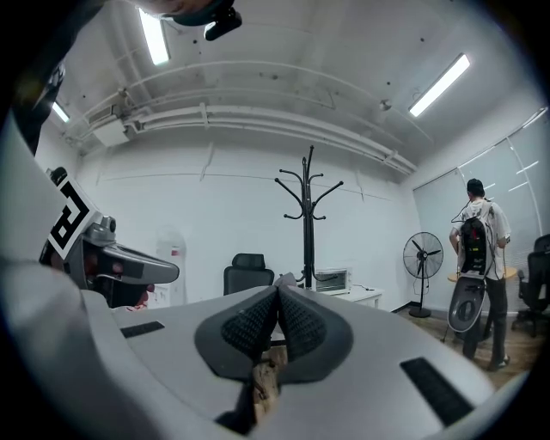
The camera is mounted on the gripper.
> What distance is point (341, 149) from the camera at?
about 226.7 cm
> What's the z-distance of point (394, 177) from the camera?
about 242.2 cm
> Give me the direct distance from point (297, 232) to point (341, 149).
about 196.4 cm
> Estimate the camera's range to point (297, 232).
about 168.4 cm
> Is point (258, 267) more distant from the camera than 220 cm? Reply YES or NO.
NO
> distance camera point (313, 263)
about 63.2 cm
